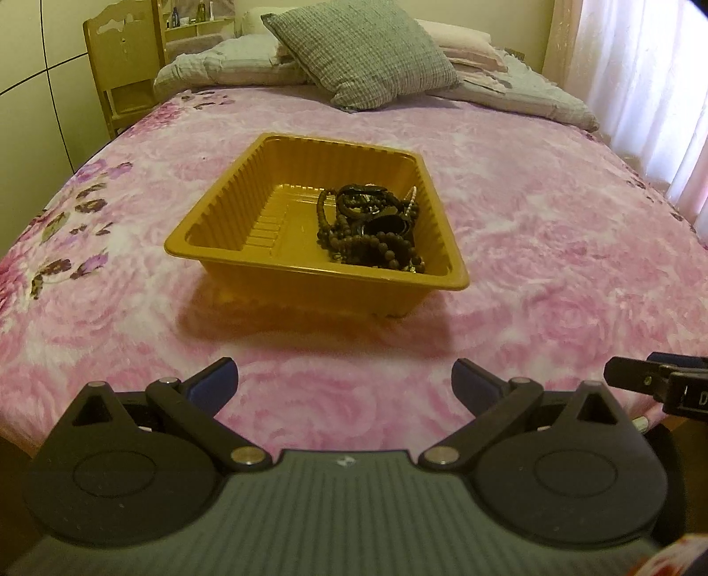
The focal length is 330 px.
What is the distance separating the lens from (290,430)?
7.50 inches

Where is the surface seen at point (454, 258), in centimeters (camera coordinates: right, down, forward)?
(8.1, -1.6, 23.4)

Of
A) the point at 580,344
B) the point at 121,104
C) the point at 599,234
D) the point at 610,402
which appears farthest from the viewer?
the point at 121,104

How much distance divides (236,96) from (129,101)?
78.3cm

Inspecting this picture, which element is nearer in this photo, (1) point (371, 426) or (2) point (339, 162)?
(1) point (371, 426)

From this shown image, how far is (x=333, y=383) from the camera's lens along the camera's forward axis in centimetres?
21.6

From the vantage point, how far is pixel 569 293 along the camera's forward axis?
303 millimetres

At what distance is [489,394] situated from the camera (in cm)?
10.1

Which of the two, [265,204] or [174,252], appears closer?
[174,252]

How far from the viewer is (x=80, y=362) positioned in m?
0.199

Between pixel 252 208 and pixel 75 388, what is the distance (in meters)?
0.251

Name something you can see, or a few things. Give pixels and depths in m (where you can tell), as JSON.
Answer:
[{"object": "curtain", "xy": [655, 89]}, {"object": "yellow wooden chair", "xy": [124, 67], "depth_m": 0.919}, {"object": "pink floral bedspread", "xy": [553, 248], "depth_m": 0.377}, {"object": "yellow ribbed plastic tray", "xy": [213, 239]}, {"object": "grey checked cushion", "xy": [363, 53], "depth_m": 0.664}]

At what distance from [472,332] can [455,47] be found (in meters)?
0.989

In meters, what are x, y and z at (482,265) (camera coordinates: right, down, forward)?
(0.146, -0.015, 0.330)

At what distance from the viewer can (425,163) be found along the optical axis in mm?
526

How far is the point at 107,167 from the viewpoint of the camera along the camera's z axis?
0.465m

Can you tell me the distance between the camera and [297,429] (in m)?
0.191

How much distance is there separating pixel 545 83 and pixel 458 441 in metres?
1.517
